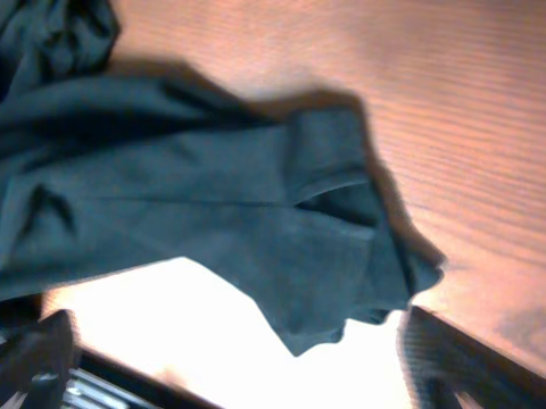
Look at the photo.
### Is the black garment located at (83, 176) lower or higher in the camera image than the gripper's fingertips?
higher

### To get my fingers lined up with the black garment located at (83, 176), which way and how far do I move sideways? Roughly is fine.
left: 10 centimeters

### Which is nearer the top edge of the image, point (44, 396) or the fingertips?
the fingertips

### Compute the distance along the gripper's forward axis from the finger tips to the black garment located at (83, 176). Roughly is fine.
~16 centimeters

